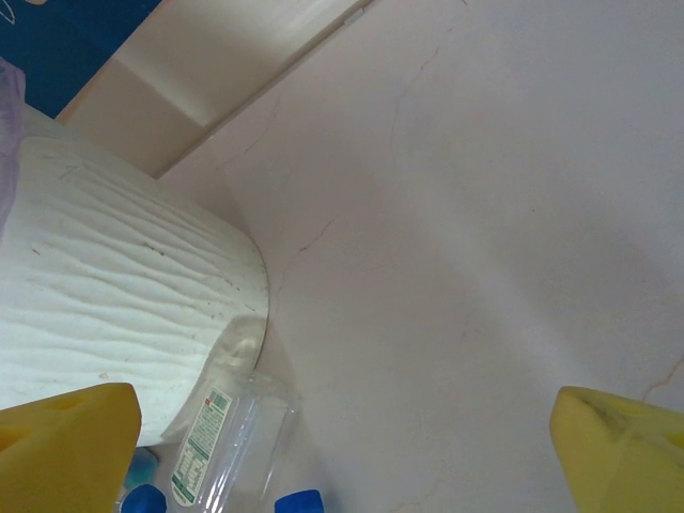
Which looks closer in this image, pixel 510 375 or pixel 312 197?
pixel 510 375

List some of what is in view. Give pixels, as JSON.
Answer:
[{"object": "clear bottle", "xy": [219, 438]}]

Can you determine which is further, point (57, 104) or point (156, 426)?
point (57, 104)

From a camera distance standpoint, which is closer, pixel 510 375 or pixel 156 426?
pixel 510 375

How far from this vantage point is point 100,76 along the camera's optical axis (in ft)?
1.597

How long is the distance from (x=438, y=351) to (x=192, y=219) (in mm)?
212

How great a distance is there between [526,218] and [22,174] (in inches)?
11.36

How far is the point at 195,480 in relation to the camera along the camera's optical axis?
27.6 centimetres

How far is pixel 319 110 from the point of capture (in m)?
0.425

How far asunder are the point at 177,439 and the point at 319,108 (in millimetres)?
335

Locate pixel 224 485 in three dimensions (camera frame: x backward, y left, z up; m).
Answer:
(-0.275, 0.076, -0.151)

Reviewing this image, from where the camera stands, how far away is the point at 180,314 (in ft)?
0.959

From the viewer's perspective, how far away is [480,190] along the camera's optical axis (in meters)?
0.289

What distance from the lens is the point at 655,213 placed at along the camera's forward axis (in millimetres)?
223

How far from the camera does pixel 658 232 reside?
219 mm

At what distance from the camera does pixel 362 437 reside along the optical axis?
279mm

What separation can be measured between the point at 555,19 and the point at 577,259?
184 millimetres

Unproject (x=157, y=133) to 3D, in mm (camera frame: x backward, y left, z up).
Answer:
(-567, 247, 168)
